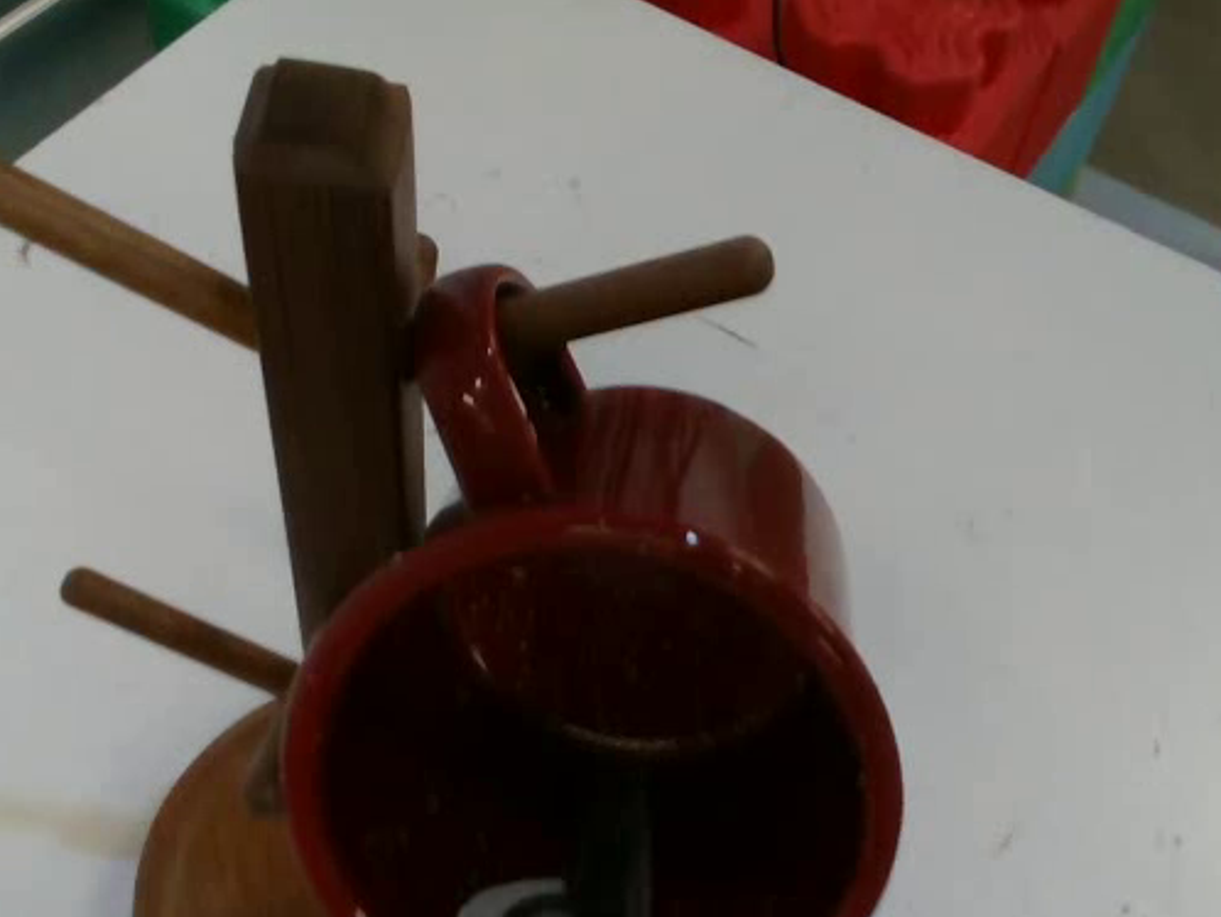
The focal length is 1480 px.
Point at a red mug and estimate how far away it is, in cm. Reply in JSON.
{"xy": [626, 601], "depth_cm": 29.5}
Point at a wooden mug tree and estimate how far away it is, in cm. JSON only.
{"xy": [342, 263], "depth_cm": 22.0}
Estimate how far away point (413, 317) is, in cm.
24.1
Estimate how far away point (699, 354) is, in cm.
62.4
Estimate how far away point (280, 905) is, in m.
0.454
